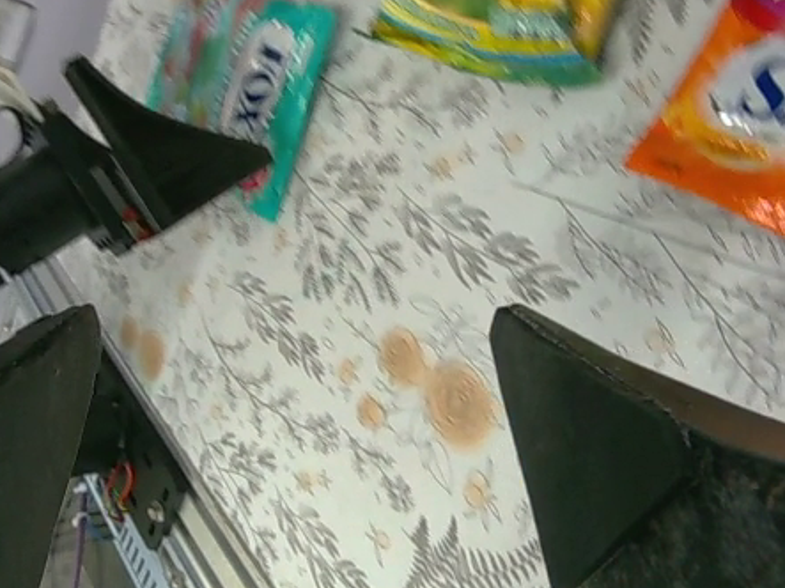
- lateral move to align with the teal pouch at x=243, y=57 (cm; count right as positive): -3.6
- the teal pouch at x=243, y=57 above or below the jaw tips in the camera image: above
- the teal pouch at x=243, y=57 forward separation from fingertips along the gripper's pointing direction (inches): 11.6
